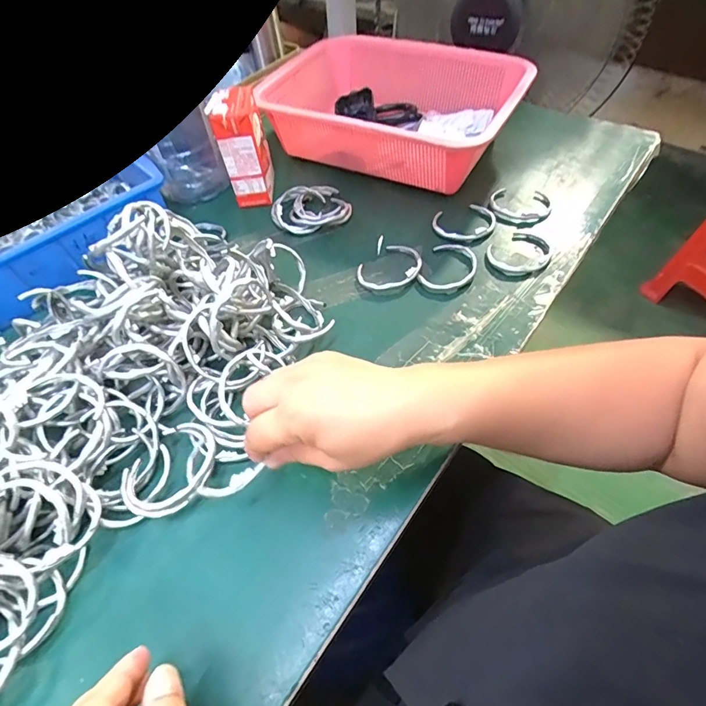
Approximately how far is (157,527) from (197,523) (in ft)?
0.093

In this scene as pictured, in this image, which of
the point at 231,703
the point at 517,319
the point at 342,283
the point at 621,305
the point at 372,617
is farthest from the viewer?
the point at 621,305

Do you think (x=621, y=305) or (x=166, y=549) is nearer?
(x=166, y=549)

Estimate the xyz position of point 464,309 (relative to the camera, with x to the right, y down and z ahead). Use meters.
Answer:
(0.104, -0.040, 0.409)

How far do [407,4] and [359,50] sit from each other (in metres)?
0.128

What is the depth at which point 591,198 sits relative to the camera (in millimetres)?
484

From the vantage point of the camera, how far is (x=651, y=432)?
0.282 metres

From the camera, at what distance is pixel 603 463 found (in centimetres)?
30.4

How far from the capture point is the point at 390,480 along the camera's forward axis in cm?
31.9

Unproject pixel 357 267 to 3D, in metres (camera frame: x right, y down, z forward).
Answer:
(0.005, -0.088, 0.451)

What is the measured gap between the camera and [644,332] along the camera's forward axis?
4.191ft

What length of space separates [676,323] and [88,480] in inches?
60.10

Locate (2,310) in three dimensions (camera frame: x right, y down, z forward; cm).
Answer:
(-33.4, -4.0, 41.8)

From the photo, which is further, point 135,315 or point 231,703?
point 135,315

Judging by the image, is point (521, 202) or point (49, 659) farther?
point (521, 202)

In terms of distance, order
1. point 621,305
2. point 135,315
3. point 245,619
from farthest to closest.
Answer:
point 621,305 > point 135,315 > point 245,619

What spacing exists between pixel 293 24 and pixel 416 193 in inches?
66.17

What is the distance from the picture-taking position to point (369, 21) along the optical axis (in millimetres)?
691

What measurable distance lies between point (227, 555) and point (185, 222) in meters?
0.286

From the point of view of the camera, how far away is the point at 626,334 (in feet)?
4.009

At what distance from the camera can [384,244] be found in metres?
0.466

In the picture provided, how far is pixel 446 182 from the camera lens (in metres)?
0.488

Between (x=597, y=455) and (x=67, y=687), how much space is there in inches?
14.20
